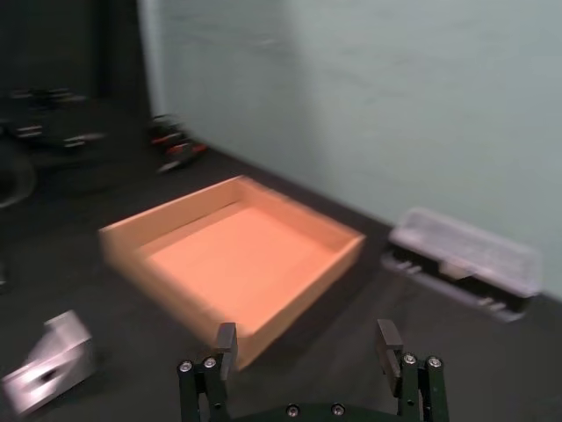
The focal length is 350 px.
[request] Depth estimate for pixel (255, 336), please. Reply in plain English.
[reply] Pixel (255, 336) sits about 27.2 cm away.
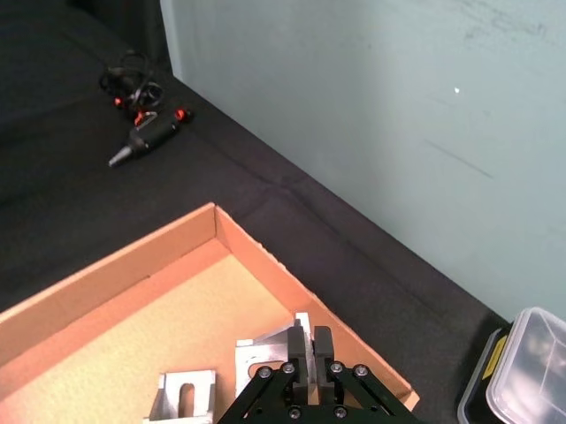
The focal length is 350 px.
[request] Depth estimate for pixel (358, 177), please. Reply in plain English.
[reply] Pixel (358, 177) sits about 68.2 cm away.
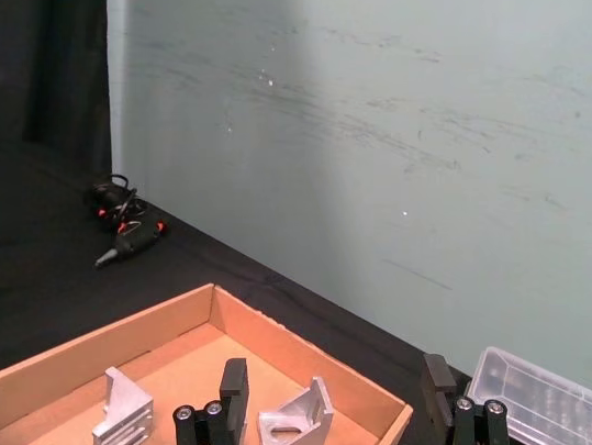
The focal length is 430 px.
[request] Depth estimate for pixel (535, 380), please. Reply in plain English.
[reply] Pixel (535, 380) sits about 33.7 cm away.
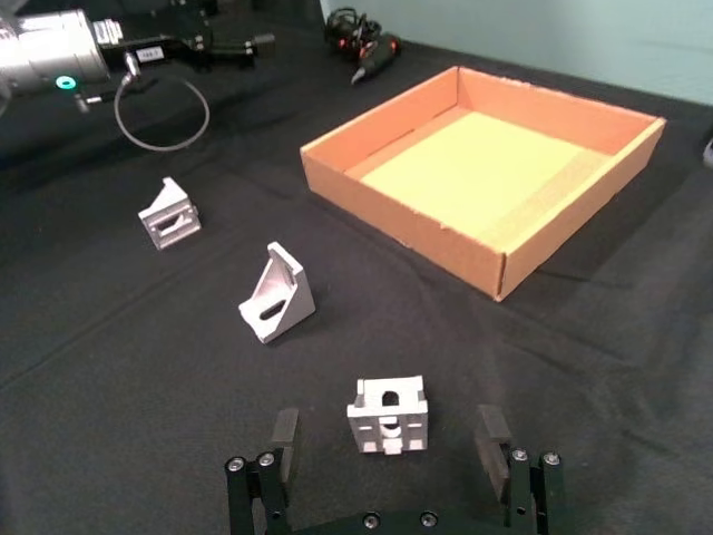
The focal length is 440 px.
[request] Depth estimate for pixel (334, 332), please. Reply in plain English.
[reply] Pixel (334, 332) sits about 27.5 cm away.
